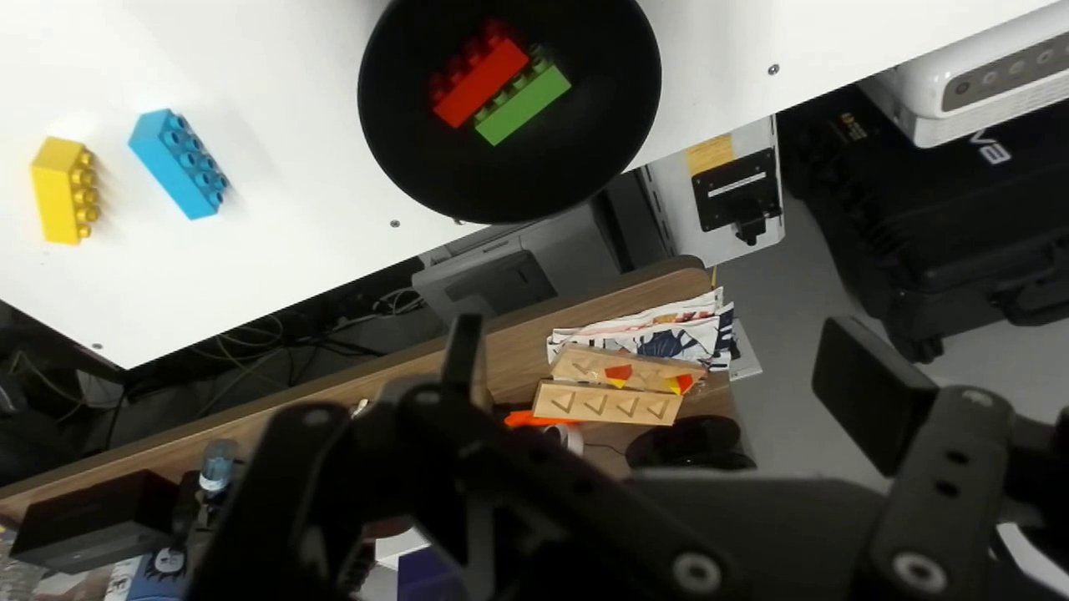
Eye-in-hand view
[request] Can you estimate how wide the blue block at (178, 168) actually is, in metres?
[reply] 0.04 m
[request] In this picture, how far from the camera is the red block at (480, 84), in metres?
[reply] 0.36 m
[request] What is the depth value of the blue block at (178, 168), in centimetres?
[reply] 38 cm
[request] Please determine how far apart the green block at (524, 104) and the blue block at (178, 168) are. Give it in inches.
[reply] 9 in
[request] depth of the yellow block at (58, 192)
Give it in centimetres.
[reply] 38 cm
